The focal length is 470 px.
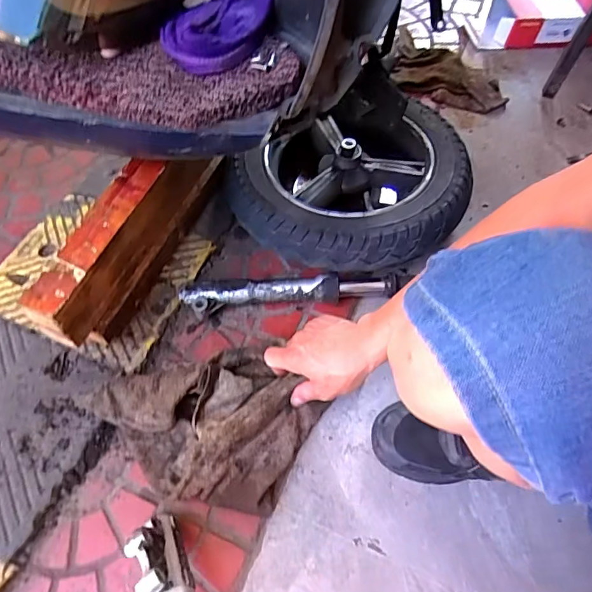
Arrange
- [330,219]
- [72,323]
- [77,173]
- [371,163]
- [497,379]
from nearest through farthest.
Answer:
[497,379] < [72,323] < [330,219] < [371,163] < [77,173]

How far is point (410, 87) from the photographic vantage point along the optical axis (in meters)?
0.956

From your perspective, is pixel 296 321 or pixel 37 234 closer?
pixel 296 321

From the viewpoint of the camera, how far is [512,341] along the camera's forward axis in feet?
0.679

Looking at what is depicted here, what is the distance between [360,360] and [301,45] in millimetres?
348

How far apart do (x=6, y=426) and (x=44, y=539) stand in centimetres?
14.9

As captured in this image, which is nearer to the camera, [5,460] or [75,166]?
[5,460]

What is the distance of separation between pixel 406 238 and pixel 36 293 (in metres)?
0.472

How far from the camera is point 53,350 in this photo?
2.173ft

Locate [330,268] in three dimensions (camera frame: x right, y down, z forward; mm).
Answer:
(50, -40, 680)

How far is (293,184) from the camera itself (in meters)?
0.847

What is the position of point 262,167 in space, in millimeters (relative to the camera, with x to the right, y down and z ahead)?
(-50, -196, 715)

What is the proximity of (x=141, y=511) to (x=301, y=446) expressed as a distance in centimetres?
21.2

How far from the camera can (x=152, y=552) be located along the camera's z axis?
482 millimetres

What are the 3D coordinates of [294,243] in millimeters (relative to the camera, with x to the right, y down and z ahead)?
(-1, -75, 666)

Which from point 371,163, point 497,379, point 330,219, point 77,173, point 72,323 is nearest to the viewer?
point 497,379

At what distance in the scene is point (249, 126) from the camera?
472 mm

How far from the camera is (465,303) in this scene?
0.767ft

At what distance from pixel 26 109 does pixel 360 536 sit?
607 millimetres

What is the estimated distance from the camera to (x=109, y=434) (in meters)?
0.626

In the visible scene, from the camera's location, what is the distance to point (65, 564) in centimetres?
55.5

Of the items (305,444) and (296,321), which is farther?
(296,321)

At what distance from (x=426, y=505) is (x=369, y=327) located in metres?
0.242
